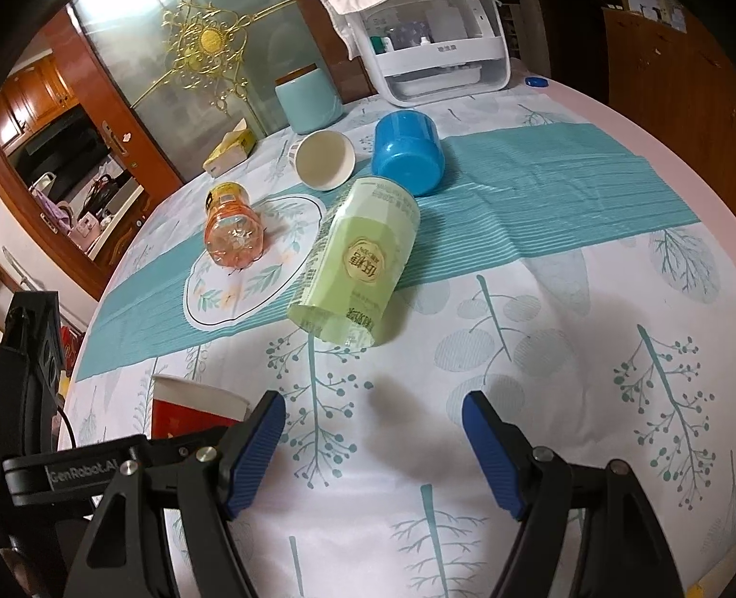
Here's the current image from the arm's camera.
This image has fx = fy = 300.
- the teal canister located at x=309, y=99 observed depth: 45.2 cm
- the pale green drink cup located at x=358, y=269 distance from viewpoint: 16.2 cm
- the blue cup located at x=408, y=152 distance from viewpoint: 22.9 cm
